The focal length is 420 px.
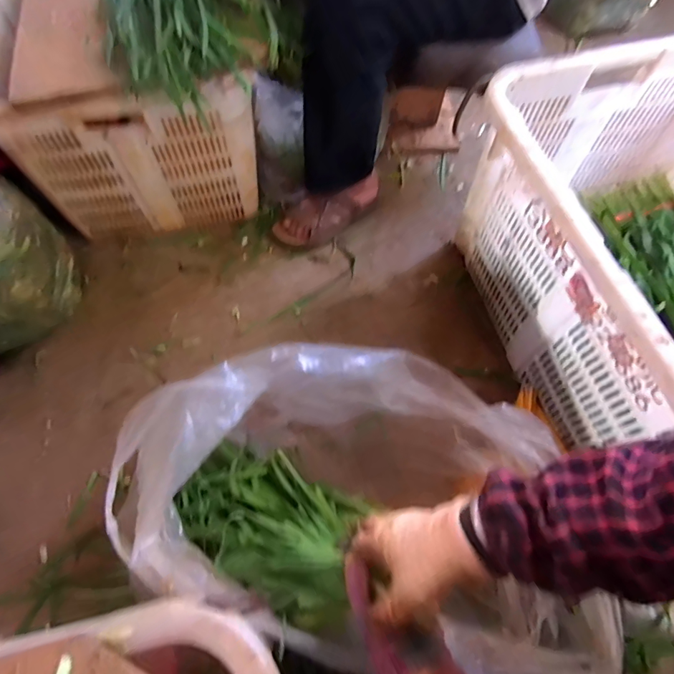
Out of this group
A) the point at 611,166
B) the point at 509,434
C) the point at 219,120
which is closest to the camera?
the point at 509,434

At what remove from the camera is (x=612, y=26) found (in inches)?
43.58

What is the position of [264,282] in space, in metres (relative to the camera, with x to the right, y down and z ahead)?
(-0.149, -0.112, 0.832)

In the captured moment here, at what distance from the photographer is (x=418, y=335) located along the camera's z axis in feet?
2.652

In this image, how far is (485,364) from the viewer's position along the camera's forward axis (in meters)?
0.800

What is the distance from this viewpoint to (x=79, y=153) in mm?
645

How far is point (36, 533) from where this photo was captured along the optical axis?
25.56 inches

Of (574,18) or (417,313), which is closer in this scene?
(417,313)

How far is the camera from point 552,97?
644 millimetres

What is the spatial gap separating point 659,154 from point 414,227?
442 millimetres

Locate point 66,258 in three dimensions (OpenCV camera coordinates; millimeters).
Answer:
(-510, -148, 741)

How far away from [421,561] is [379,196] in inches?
29.95

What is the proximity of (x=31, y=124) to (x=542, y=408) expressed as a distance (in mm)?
905

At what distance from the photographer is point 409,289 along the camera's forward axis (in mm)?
838

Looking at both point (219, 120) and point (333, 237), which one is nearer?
point (219, 120)

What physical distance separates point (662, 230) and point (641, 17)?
908 millimetres

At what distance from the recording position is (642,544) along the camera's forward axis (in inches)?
11.92

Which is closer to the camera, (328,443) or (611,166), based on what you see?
(328,443)

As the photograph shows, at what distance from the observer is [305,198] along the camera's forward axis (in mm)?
861

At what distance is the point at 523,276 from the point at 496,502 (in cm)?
39.1

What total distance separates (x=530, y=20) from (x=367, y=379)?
0.701 metres

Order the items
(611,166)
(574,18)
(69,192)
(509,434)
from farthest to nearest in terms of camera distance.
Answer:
(574,18)
(611,166)
(69,192)
(509,434)

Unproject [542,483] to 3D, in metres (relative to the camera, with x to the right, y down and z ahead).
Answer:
(0.161, 0.114, 0.355)
